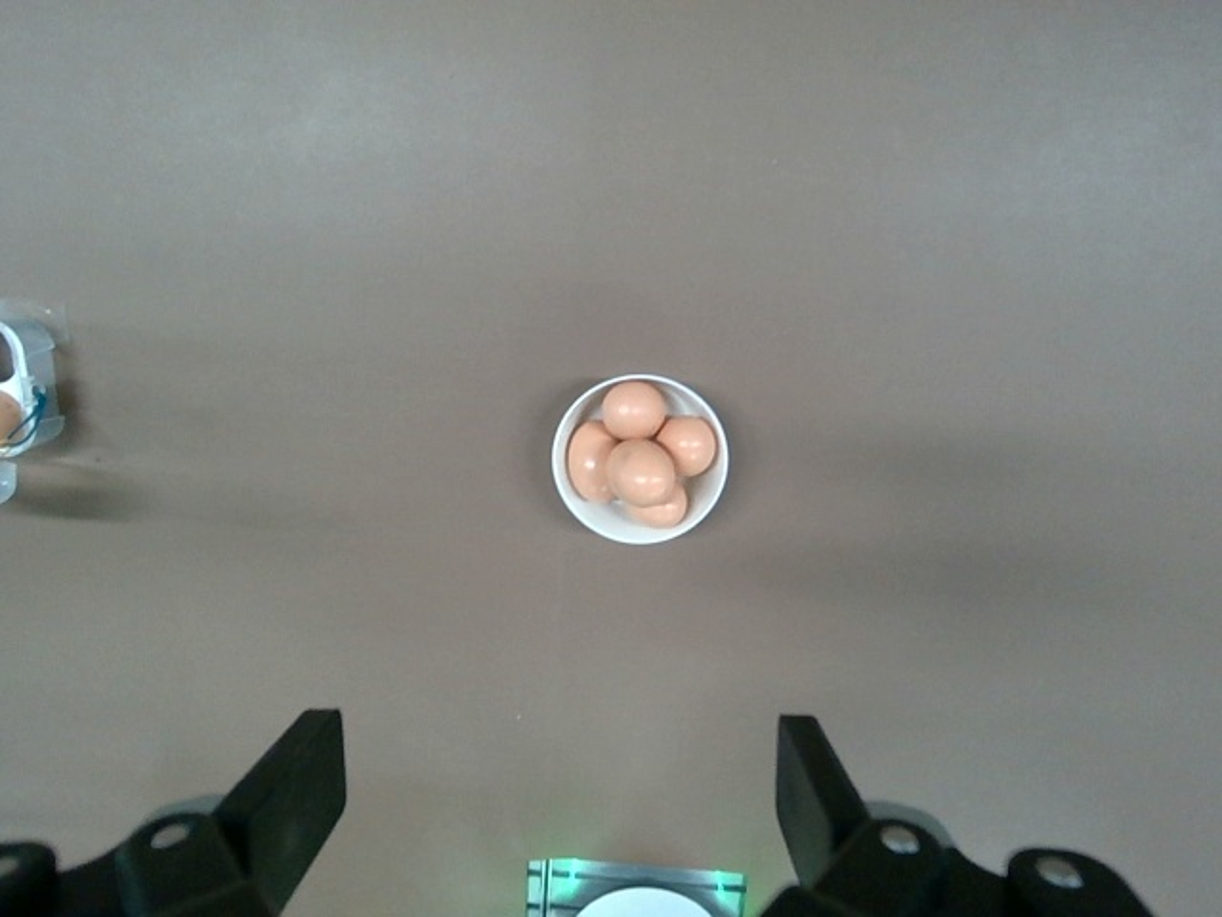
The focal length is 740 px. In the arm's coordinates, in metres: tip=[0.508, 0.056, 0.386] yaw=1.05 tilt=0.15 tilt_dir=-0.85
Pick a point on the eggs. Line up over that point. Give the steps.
Eggs: at (642, 465)
Going straight down, the gripper lands at: (618, 422)
Error right in the picture ≈ 0.016 m
Error up in the picture ≈ -0.024 m
Picture right, in the arm's axes = (cos(yaw), sin(yaw)) = (cos(1.05), sin(1.05)) = (0.498, 0.867)
Picture up, in the arm's axes = (-sin(yaw), cos(yaw)) = (-0.867, 0.498)
Move = error right · picture right + error up · picture up = 0.016 · (0.498, 0.867) + (-0.024) · (-0.867, 0.498) = (0.029, 0.002) m
Goal = tip + move = (0.508, 0.056) + (0.029, 0.002) = (0.537, 0.058) m
Length of the move = √(0.029² + 0.002²) = 0.029 m
Lined up before moving (within 0.02 m)? 0.029 ≥ 0.02, so no
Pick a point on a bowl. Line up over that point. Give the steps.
Bowl: at (564, 480)
Going straight down, the gripper lands at: (618, 422)
Error right in the picture ≈ -0.039 m
Error up in the picture ≈ -0.043 m
Picture right, in the arm's axes = (cos(yaw), sin(yaw)) = (cos(1.05), sin(1.05)) = (0.498, 0.867)
Picture up, in the arm's axes = (-sin(yaw), cos(yaw)) = (-0.867, 0.498)
Move = error right · picture right + error up · picture up = -0.039 · (0.498, 0.867) + (-0.043) · (-0.867, 0.498) = (0.018, -0.055) m
Goal = tip + move = (0.508, 0.056) + (0.018, -0.055) = (0.526, 0.001) m
Length of the move = √(0.018² + (-0.055)²) = 0.058 m
Lined up before moving (within 0.02 m)? 0.058 ≥ 0.02, so no
